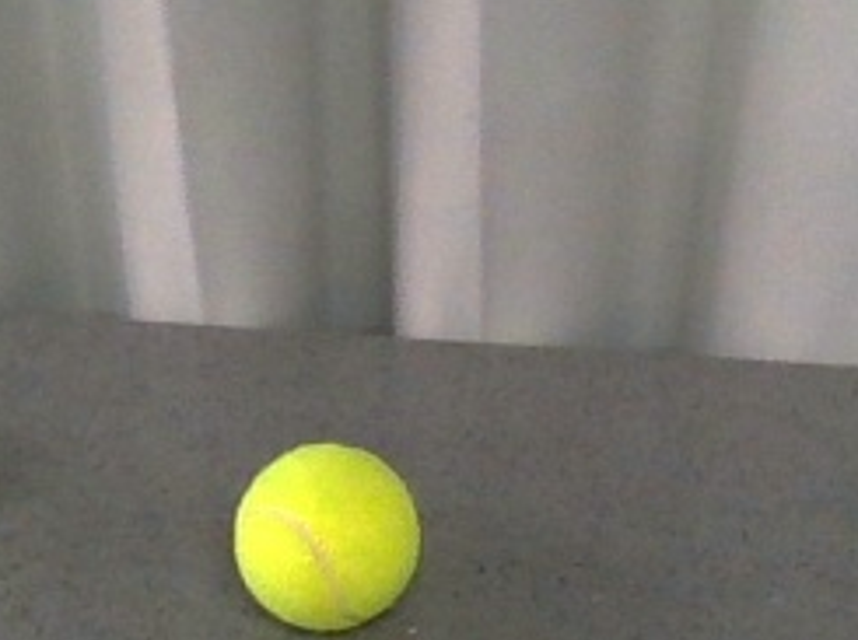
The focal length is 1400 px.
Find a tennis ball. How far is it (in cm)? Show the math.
Location: (327, 519)
Endpoints: (327, 445), (327, 631)
Size in pixels = 631 − 445 = 186 px
Real size ≈ 6.7 cm
Depth = focal length × real size ÷ size in pixels = 1400 × 6.7 ÷ 186 = 50.4 cm
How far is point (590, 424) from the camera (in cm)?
65.5
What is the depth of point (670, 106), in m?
0.69
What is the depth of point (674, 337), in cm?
75.5
